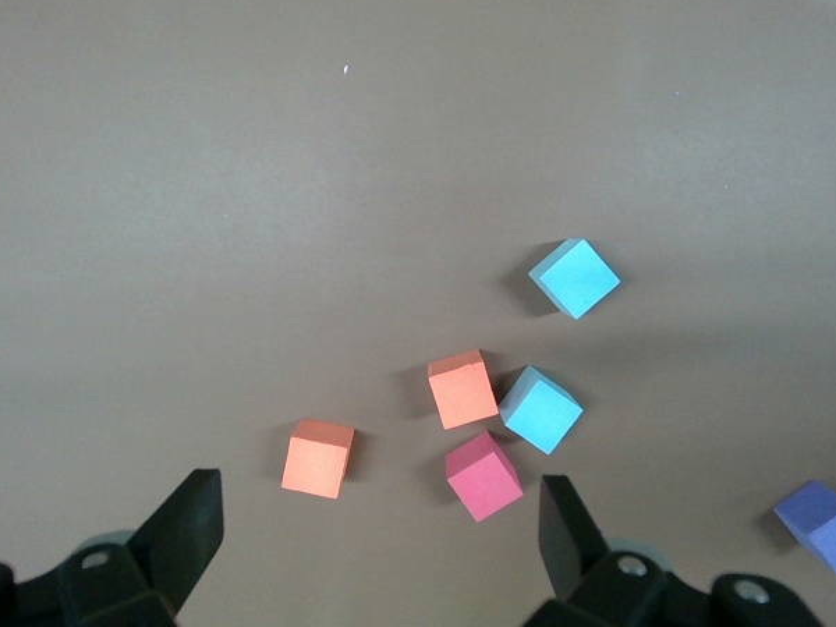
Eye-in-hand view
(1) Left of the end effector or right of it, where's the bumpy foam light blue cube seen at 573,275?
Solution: Right, that's it.
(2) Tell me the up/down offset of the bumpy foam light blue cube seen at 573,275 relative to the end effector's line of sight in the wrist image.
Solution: The bumpy foam light blue cube seen at 573,275 is 5.2 centimetres up.
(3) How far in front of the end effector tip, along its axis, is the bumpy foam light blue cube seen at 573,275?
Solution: The bumpy foam light blue cube seen at 573,275: 38.7 centimetres.
